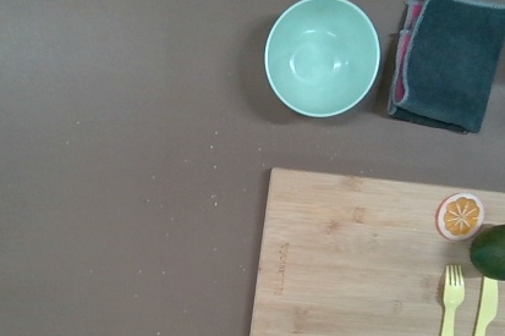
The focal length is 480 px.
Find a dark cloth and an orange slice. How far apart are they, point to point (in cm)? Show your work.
Dark cloth: pixel (449, 56), depth ≈ 52.4 cm
Orange slice: pixel (459, 216), depth ≈ 56.6 cm
Difference across the image ≈ 18.0 cm
Depth difference = 56.6 - 52.4 = 4.2 cm
Distance = √(difference across the image² + depth difference²) = √(18.0² + 4.2²) = 18.5 cm
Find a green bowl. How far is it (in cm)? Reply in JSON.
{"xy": [320, 54], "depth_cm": 52.4}
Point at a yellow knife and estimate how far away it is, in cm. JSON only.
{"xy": [478, 330], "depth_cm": 60.0}
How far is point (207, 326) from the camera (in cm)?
61.2
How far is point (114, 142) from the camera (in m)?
0.56
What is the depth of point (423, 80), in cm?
51.9
